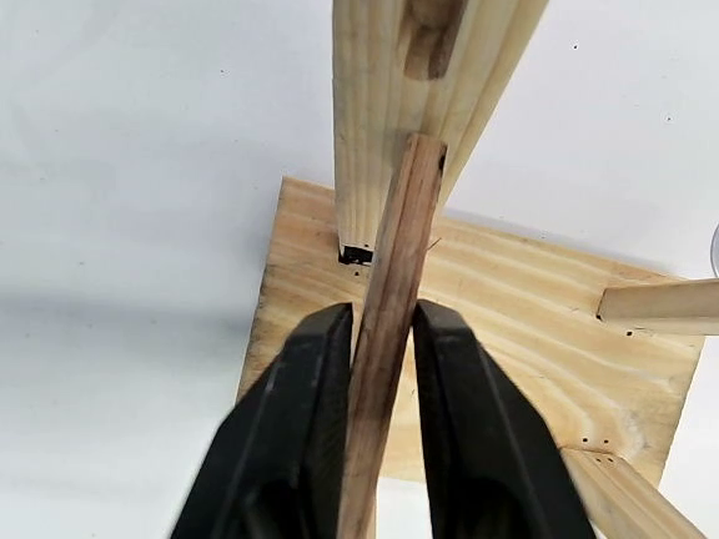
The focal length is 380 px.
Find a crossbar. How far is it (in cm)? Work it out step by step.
Pixel: (397, 227)
Endpoints: (359, 332), (406, 342)
Size in pixels = sqrt((406 - 359)^2 + (342 - 332)^2) = 48 px
True size: about 1.1 cm
Distance from the camera = focal length * true size / size in pixels = 380 * 1.1 / 48 = 8.7 cm
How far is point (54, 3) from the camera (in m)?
0.18
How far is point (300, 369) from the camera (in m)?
0.07
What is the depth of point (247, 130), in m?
0.20
